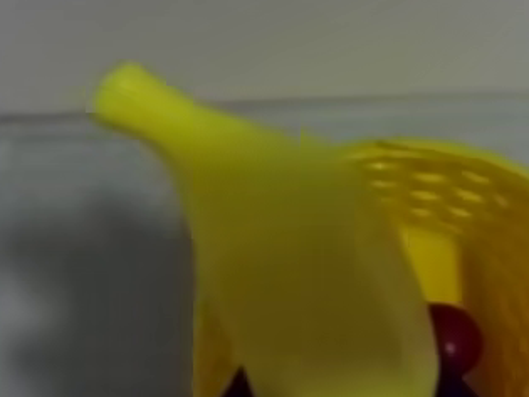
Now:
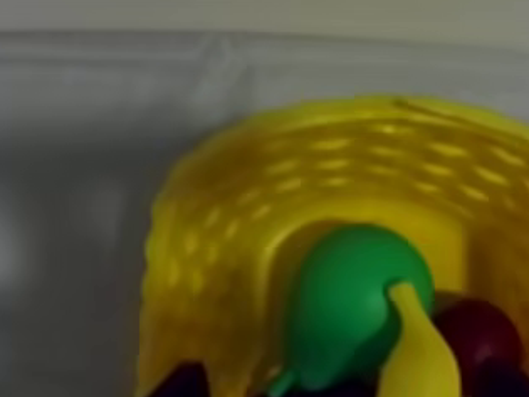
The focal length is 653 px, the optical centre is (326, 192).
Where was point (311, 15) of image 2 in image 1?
[312, 79]
